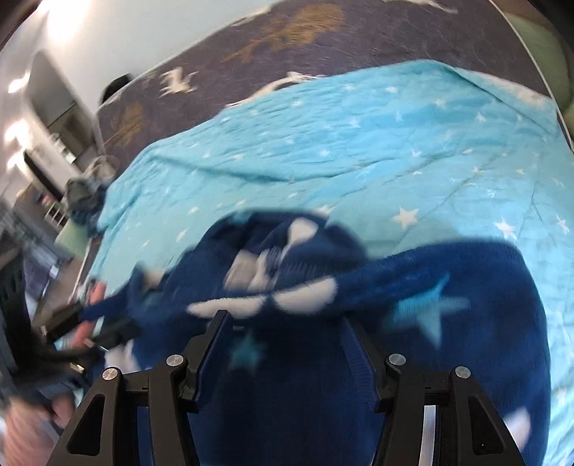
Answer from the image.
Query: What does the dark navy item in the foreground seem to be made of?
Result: It seems to be made of soft fabric.
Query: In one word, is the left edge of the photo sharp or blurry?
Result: Blurry
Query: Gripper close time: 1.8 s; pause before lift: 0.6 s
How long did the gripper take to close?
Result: 1.8 s
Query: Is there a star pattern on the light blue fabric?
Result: Yes, it has stars.
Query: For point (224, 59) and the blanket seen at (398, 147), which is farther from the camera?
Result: Point (224, 59)
